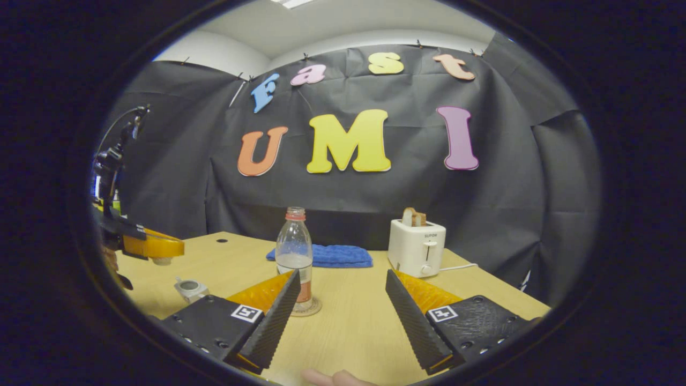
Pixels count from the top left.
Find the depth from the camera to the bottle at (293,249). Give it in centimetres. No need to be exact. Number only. 25
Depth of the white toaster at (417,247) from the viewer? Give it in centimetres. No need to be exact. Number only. 40
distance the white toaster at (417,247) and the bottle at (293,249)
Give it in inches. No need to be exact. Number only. 12
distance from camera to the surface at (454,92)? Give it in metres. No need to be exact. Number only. 0.55
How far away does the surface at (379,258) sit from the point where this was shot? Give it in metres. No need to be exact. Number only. 0.61
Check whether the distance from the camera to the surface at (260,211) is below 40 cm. No.
